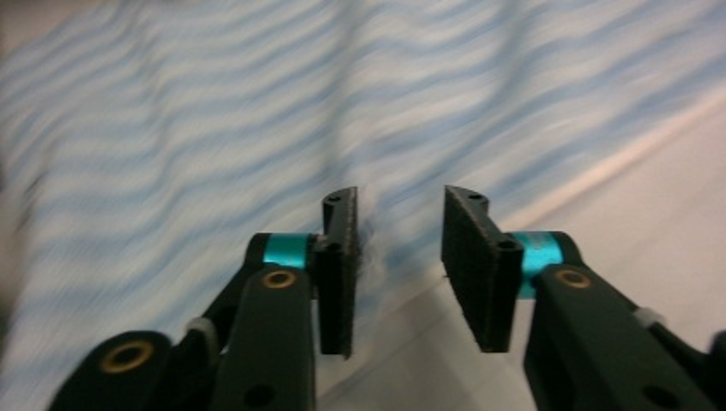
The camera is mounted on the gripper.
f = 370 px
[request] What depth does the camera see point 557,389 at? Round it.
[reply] Roughly 6 centimetres.
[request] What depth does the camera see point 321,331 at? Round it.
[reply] Roughly 8 centimetres.
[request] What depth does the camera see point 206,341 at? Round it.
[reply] Roughly 6 centimetres.
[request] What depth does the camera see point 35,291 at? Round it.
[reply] Roughly 14 centimetres.
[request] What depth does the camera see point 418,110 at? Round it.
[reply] Roughly 15 centimetres.
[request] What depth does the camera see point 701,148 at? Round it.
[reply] Roughly 12 centimetres.
